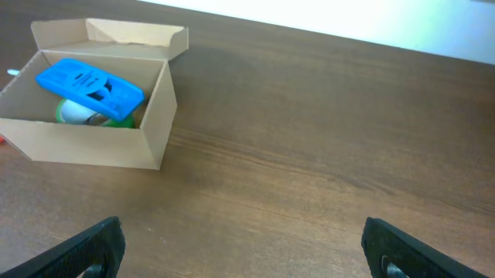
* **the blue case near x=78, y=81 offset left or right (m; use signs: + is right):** -0.226
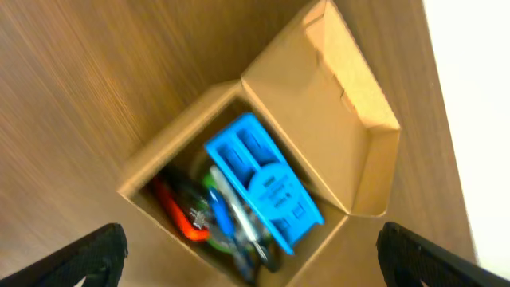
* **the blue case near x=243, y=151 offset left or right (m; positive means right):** -0.011
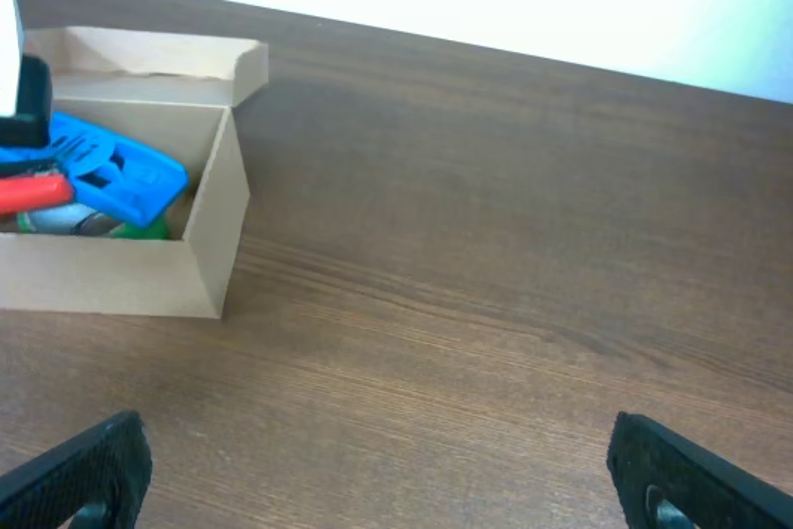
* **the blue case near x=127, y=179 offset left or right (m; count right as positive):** -0.182
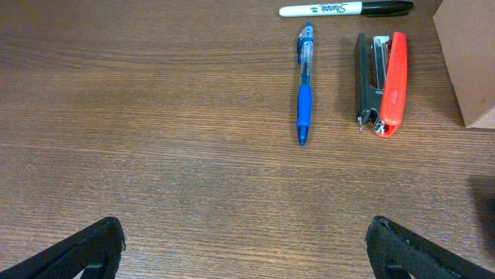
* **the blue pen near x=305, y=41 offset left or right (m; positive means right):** 0.057
